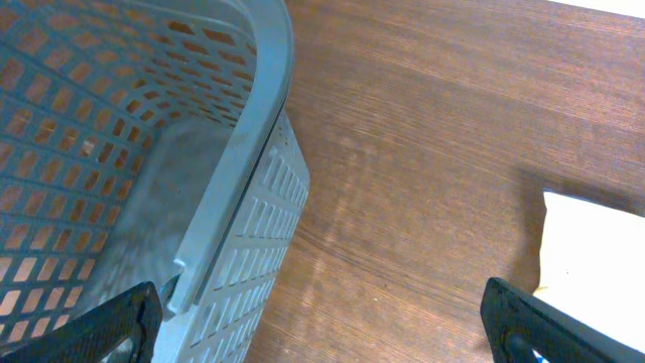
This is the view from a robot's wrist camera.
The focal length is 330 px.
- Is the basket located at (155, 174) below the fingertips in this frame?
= no
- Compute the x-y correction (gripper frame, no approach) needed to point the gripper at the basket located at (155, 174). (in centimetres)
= left: 22.7, down: 11.3
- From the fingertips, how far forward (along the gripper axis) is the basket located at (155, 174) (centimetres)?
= 32.8
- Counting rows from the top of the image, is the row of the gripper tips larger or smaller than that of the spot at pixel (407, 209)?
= larger
